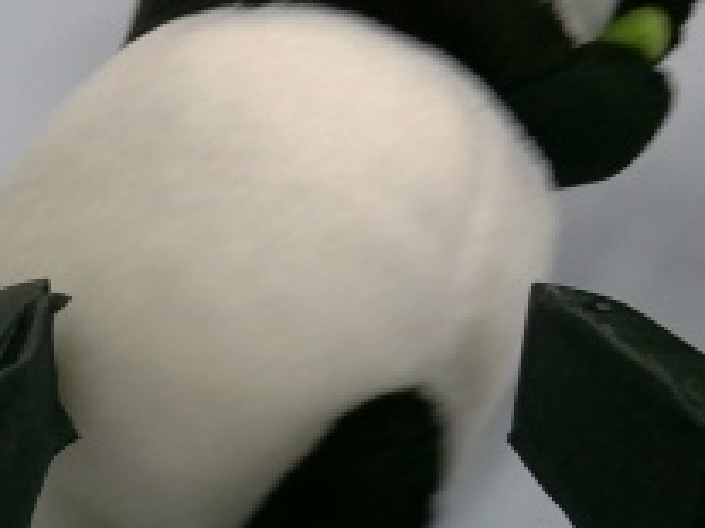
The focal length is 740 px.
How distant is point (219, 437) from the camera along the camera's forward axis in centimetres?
12.2

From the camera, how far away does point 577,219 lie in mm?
321

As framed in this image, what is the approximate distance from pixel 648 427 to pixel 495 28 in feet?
0.356

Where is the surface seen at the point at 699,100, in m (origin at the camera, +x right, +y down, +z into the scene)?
(0.172, -0.082, 0.409)

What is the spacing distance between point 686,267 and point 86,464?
0.269 meters

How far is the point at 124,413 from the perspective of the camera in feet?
0.403

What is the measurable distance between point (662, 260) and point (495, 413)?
117 millimetres

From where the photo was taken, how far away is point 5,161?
0.248 metres

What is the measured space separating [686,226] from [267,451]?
0.883ft

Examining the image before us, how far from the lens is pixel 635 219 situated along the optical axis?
33.3cm

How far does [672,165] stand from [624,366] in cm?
31.1

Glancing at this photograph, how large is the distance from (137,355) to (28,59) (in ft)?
0.690

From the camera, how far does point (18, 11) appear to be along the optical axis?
0.984 ft

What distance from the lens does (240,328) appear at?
12.2cm

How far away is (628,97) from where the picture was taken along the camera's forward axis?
0.171 meters

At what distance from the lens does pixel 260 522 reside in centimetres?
12.9

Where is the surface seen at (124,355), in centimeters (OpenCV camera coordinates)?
(-3.9, 1.6, 12.3)

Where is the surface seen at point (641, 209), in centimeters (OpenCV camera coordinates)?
(12.0, -2.3, 33.8)
